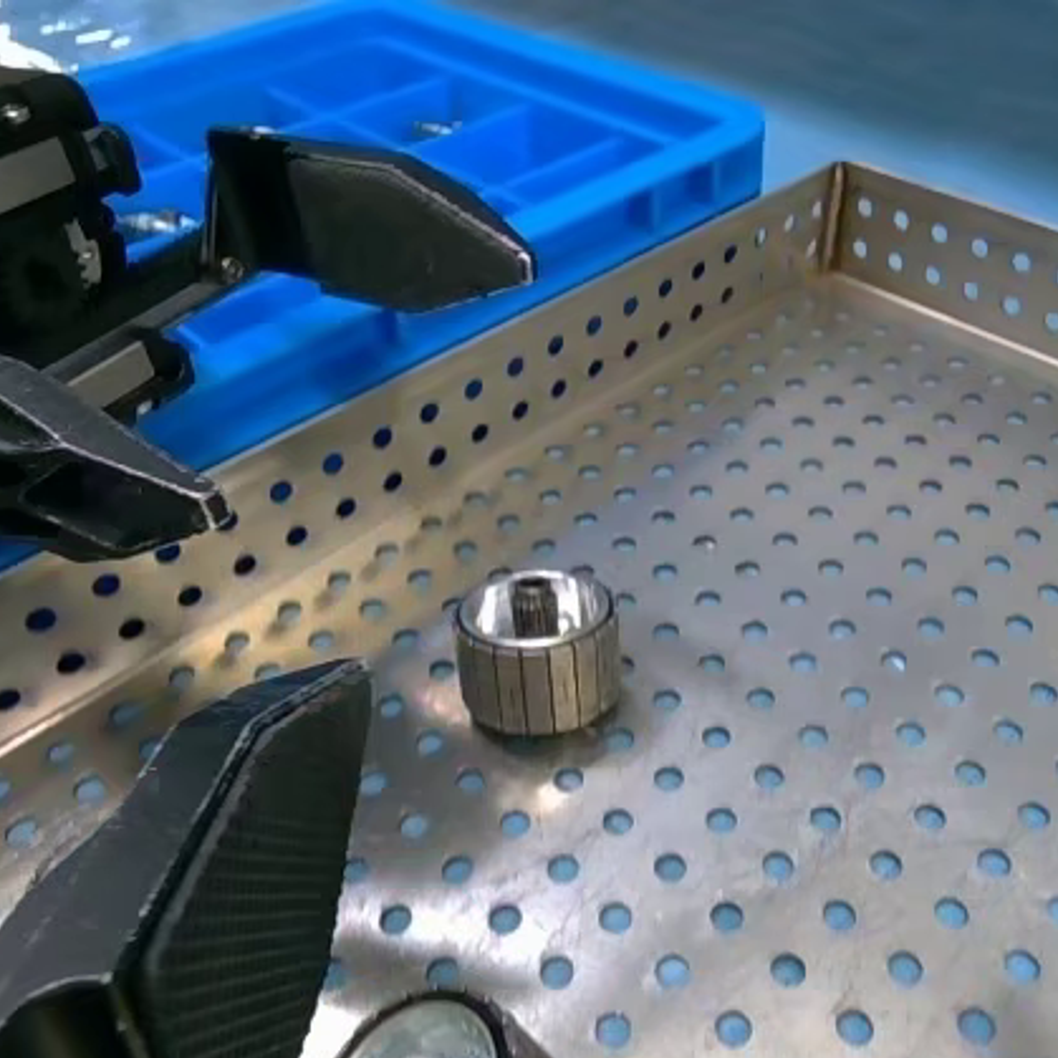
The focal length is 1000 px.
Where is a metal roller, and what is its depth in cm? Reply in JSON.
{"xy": [536, 632], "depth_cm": 21.1}
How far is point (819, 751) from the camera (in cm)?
21.2
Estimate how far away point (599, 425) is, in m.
0.30
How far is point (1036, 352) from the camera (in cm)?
30.8
